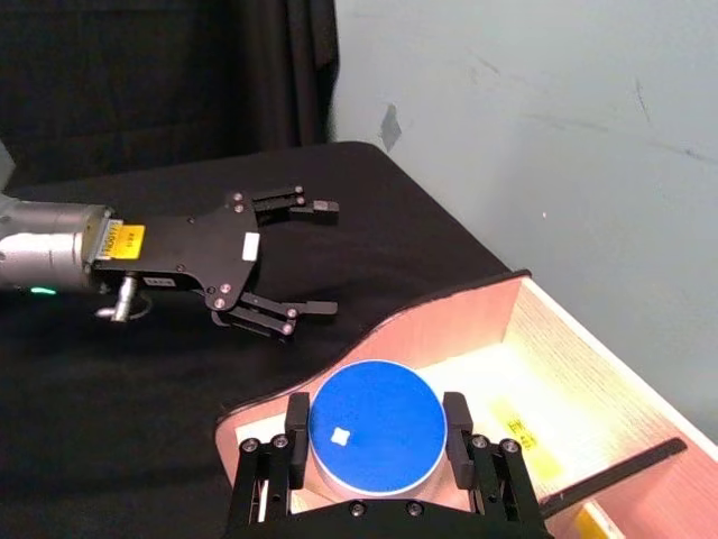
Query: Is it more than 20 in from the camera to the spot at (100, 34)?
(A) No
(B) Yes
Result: (B)
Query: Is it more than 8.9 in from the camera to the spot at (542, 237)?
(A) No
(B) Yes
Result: (B)
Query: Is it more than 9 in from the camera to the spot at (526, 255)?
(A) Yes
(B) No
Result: (A)
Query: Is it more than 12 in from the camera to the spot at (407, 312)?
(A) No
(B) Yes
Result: (A)
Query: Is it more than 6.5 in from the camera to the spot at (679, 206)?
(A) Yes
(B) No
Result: (A)
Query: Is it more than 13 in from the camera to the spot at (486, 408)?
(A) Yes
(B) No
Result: (B)
